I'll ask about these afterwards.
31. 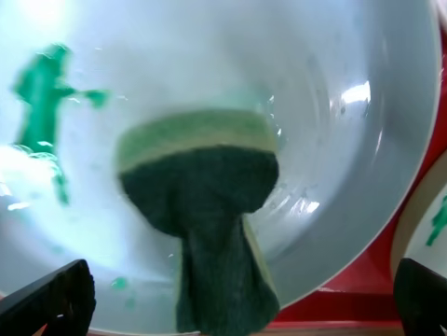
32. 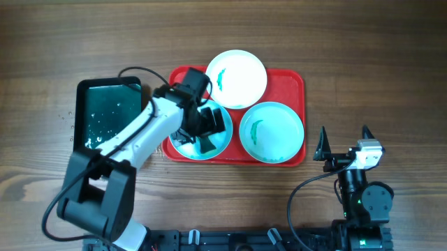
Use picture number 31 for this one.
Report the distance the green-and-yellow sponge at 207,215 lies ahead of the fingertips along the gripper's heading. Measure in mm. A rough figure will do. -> 15 mm
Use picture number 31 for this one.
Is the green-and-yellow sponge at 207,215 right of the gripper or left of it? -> left
